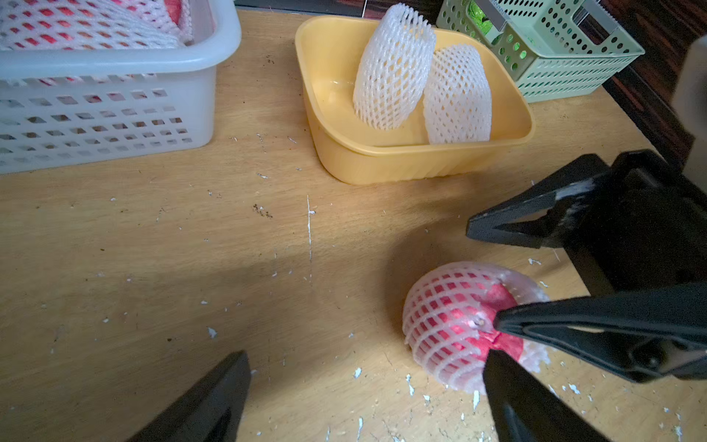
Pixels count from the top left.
**Question:** Should the operator aim the camera further right or left to push the white basket at (123, 103) out of the frame sooner?
**Answer:** right

**Question:** Turning the camera which way, right or left, would fail to move the white basket at (123, 103) toward the centre of the frame?
**Answer:** right

